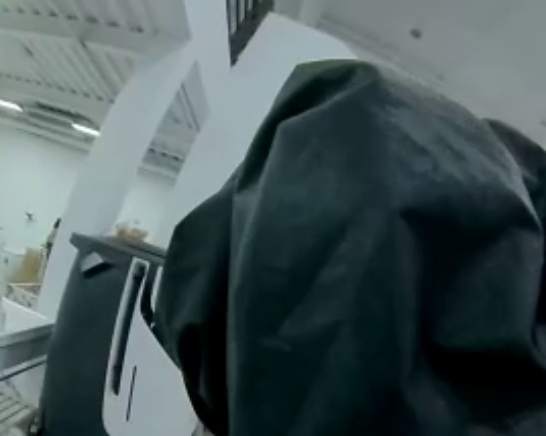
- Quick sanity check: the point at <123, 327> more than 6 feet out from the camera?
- No.
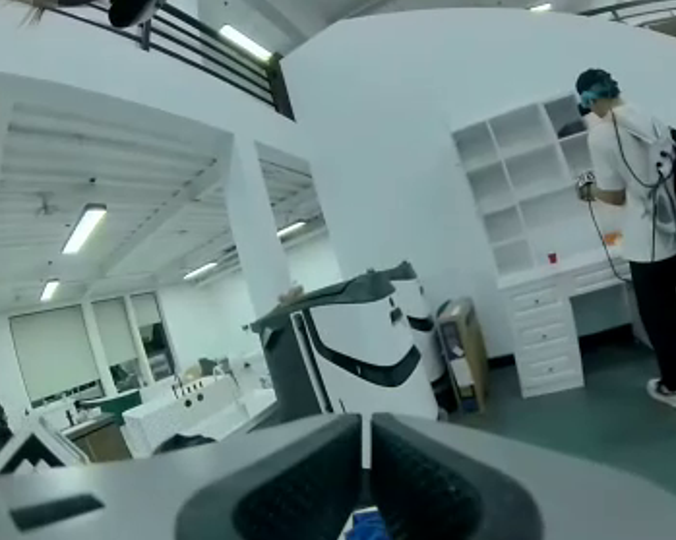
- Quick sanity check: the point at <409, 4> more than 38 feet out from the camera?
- No.
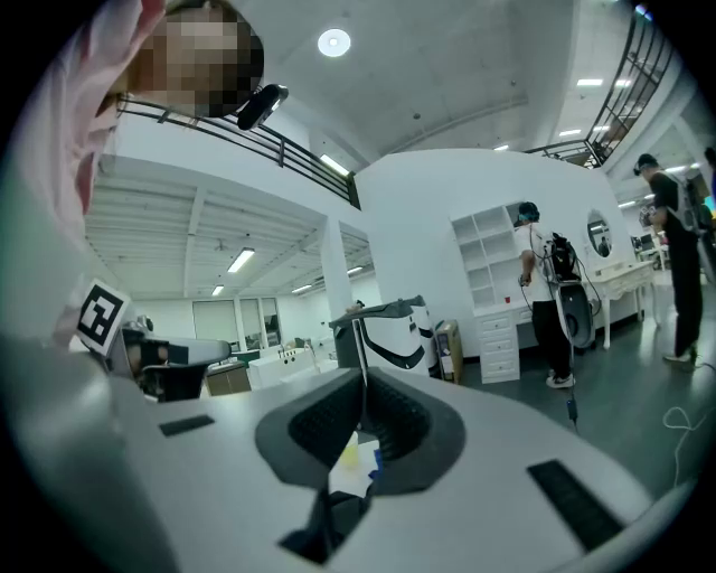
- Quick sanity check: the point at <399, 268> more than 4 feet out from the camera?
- Yes.
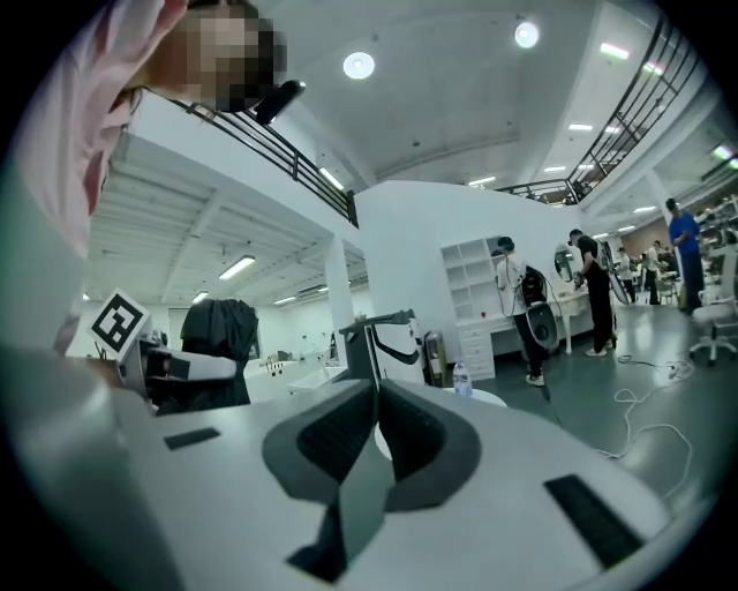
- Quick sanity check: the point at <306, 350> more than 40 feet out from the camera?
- No.
